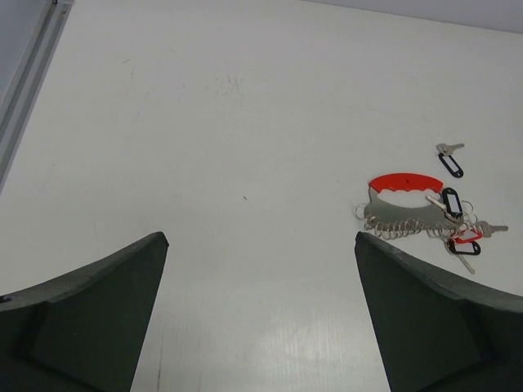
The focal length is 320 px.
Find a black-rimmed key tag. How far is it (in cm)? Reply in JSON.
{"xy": [447, 161], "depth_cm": 49.3}
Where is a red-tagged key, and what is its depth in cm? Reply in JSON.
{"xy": [472, 234], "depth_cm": 44.8}
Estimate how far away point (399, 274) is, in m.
0.102
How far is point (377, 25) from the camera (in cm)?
60.3
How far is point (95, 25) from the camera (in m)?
0.503
